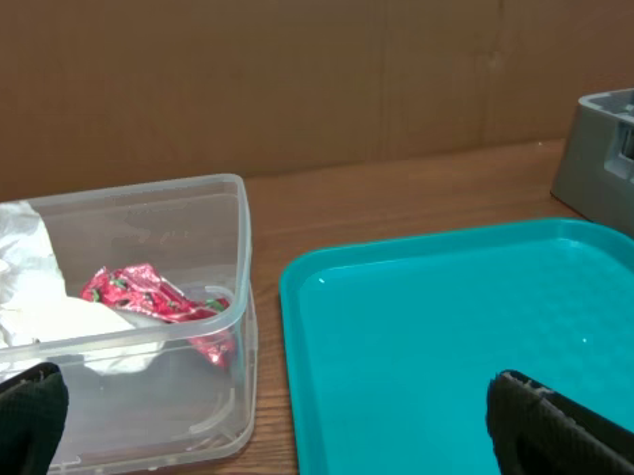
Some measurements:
Query: what's the side-to-side gap from the fingers to the red wrapper
Result: 116 millimeters left
Query: After a 300 millimeters push forward along its pointing axis, is the end effector still shy of the white napkin at (14,307)? Write 1 for yes and 0 for no.
Result: 0
Query: How much approach distance remains between the fingertips and the red wrapper?
Result: roughly 222 millimeters
Query: Left or right: where is the white napkin at (14,307) relative to the jaws?
Result: left
